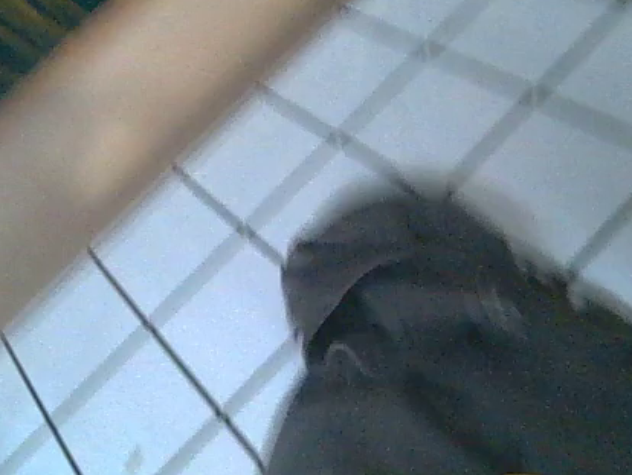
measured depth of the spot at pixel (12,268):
0.518 metres
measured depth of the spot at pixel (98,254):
0.494 metres
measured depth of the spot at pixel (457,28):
0.483 metres
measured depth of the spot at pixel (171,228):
0.479 metres
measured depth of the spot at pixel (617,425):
0.254 metres
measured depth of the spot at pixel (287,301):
0.376 metres
